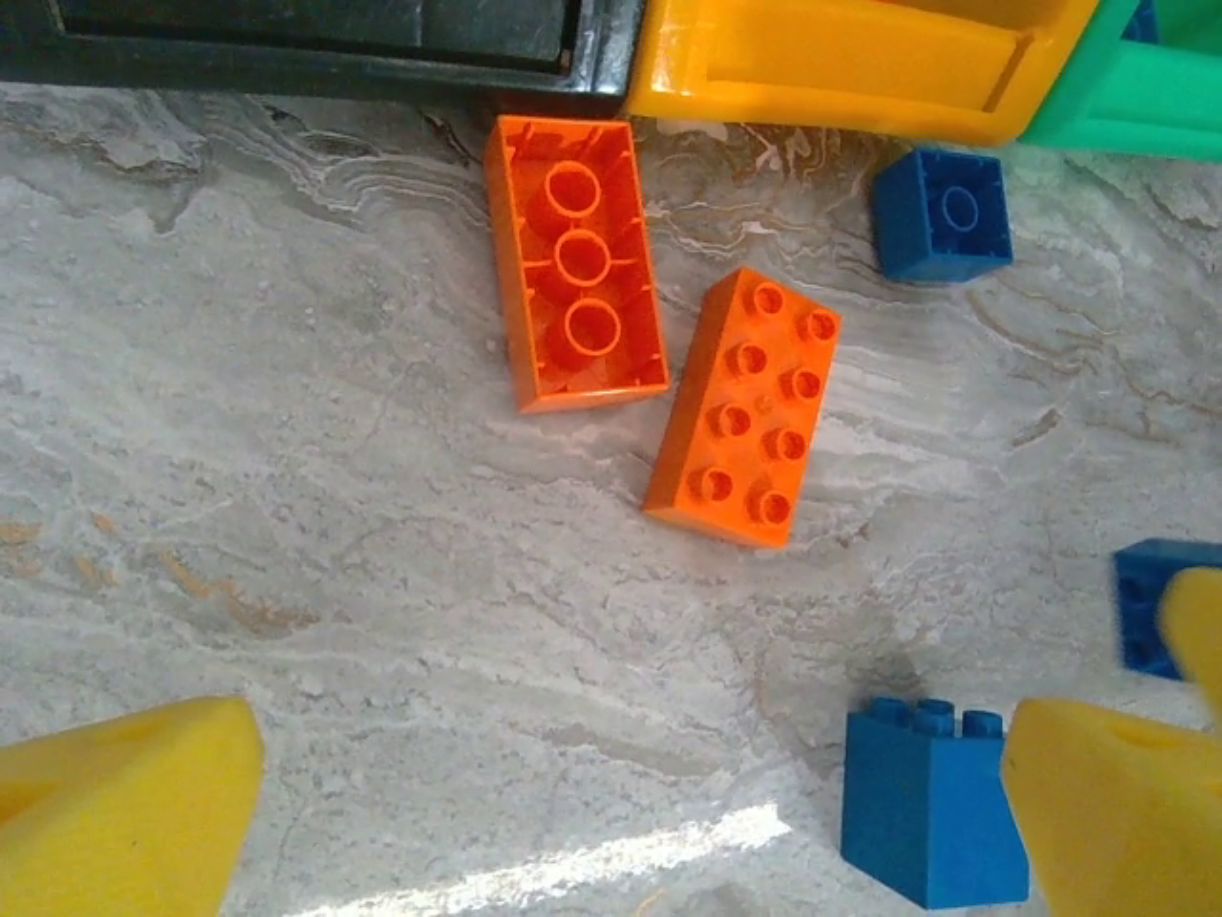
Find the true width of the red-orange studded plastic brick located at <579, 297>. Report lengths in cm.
Around 3.5 centimeters.
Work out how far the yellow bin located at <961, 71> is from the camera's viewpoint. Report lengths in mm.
Around 190 millimeters.
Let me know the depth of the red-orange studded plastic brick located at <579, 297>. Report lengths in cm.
Around 17.0 centimeters.
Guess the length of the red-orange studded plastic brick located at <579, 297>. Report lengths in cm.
Around 6.4 centimeters.
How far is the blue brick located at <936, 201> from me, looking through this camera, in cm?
Around 20.8 centimeters.
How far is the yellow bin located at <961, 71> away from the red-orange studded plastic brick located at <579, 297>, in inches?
Around 4.6 inches.
